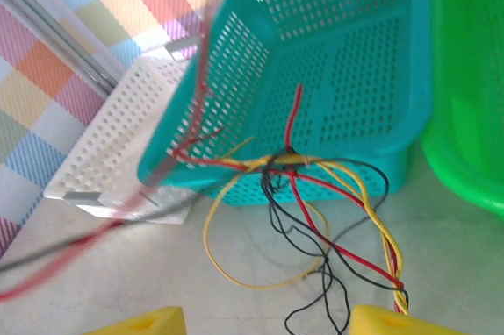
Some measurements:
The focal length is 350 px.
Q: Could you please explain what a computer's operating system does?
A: An operating system manages a computer's hardware and lets other programs run on it.
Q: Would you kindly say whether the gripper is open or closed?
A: It is open.
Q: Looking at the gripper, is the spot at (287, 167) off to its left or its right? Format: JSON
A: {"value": "right"}
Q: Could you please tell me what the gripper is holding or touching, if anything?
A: The gripper doesn't appear to be holding anything, as the space between its yellow fingers looks empty.
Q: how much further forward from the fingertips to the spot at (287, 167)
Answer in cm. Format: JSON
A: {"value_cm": 15.0}
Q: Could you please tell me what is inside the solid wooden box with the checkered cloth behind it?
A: There is no wooden box there; the container in front of the checkered pattern is a white basket with holes in it.
